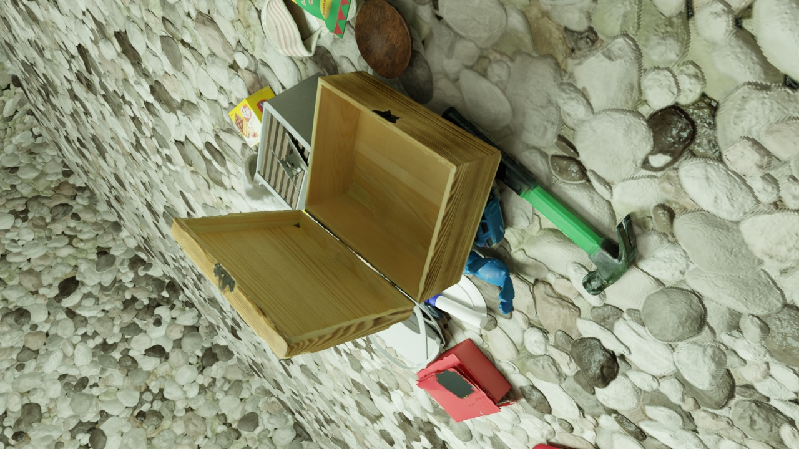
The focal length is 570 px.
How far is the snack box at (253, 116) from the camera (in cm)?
114.5
